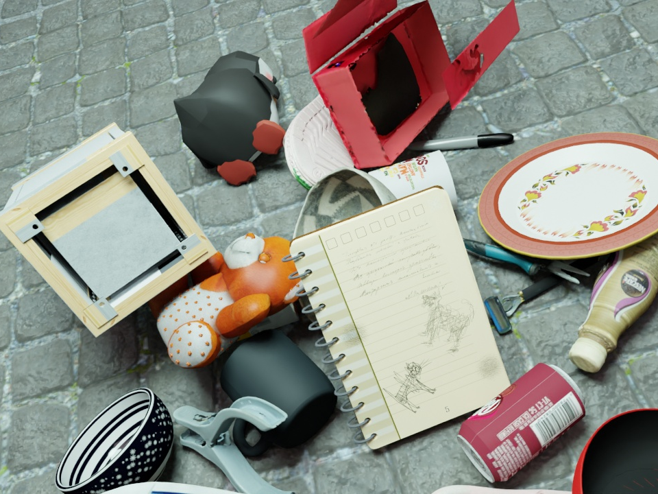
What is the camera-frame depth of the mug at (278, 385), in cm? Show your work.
Edges: (265, 330), (294, 447)
Actual size across the view ~ 12.3 cm
Apparent size = sqrt((294 - 265)**2 + (447 - 330)**2) = 121 px
Focal length ~ 630 px
Depth = focal length * actual size / apparent size = 630 * 12.3 / 121 = 64.0 cm
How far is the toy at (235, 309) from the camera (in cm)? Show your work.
Edges: (162, 339), (290, 244)
Actual size across the view ~ 16.8 cm
Apparent size = sqrt((290 - 162)**2 + (339 - 244)**2) = 159 px
Depth = focal length * actual size / apparent size = 630 * 16.8 / 159 = 66.6 cm
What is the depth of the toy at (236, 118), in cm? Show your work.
Edges: (190, 150), (272, 72)
Actual size across the view ~ 15.7 cm
Apparent size = sqrt((272 - 190)**2 + (150 - 72)**2) = 113 px
Depth = focal length * actual size / apparent size = 630 * 15.7 / 113 = 87.5 cm
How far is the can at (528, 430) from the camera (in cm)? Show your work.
Edges: (470, 461), (573, 379)
Actual size across the view ~ 12.3 cm
Apparent size = sqrt((573 - 470)**2 + (461 - 379)**2) = 132 px
Depth = focal length * actual size / apparent size = 630 * 12.3 / 132 = 58.7 cm
